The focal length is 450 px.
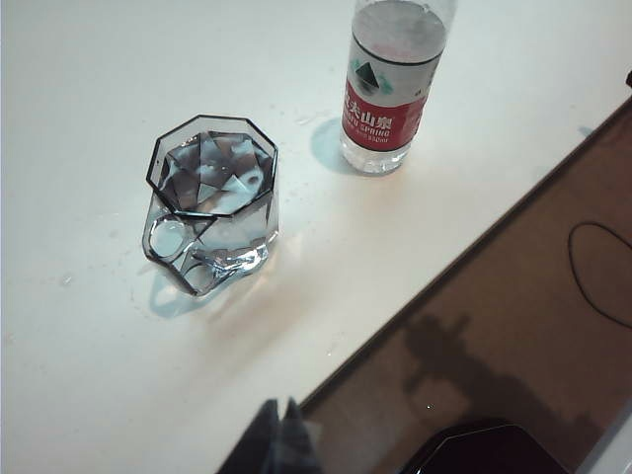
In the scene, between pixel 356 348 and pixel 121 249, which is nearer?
pixel 356 348

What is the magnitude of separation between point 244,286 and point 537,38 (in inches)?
16.97

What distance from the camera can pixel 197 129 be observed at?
11.86 inches

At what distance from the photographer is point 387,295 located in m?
0.35

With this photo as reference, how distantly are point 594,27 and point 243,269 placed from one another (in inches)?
19.59

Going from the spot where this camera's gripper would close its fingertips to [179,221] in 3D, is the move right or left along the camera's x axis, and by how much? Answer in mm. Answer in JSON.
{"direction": "left", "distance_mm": 77}

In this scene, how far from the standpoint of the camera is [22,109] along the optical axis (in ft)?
1.40

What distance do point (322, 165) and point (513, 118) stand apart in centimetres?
20.1

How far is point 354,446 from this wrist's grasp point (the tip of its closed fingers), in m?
0.90

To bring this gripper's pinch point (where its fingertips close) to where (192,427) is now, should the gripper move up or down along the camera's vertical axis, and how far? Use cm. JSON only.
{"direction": "down", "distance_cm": 8.9}

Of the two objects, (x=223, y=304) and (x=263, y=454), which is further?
(x=223, y=304)

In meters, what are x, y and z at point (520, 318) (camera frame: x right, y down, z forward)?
(0.472, 0.193, 1.082)

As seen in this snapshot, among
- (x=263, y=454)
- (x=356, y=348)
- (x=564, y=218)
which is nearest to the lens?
(x=263, y=454)

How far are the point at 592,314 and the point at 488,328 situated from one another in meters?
0.27

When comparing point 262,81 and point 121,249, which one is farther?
point 262,81

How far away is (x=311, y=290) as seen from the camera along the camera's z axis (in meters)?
0.35

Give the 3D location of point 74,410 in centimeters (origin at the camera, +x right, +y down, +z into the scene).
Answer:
(-16.9, 11.7, 30.5)

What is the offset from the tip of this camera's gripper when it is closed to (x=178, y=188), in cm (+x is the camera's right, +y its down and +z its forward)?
(-8.3, -7.0, 19.0)

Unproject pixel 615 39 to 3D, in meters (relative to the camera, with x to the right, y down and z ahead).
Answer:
(0.335, -0.229, 0.515)

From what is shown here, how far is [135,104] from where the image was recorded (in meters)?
0.43

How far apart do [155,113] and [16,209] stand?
0.15 metres

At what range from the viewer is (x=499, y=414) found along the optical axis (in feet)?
3.18

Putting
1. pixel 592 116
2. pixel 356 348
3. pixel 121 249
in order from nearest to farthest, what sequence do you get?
1. pixel 356 348
2. pixel 121 249
3. pixel 592 116

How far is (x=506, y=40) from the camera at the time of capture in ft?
1.65

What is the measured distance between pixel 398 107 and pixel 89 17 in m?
0.38

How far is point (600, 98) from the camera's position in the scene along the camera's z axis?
46.7cm

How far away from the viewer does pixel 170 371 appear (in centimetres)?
31.9
